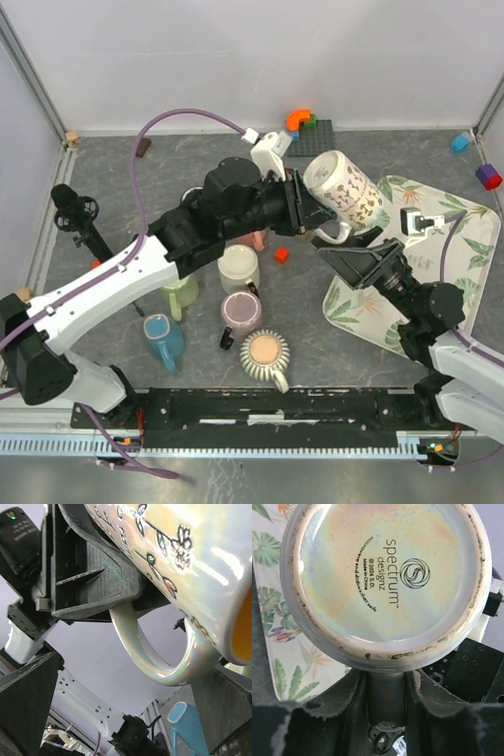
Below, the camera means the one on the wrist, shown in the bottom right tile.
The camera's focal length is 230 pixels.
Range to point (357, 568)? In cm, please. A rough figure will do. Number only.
9
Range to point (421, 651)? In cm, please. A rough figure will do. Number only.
9
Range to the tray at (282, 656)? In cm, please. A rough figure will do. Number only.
42
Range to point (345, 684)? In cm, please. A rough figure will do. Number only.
10
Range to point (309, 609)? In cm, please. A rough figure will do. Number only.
8
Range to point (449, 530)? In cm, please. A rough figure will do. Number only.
8
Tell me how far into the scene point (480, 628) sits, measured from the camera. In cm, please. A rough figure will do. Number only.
23
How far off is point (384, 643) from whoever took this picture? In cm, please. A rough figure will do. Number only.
9
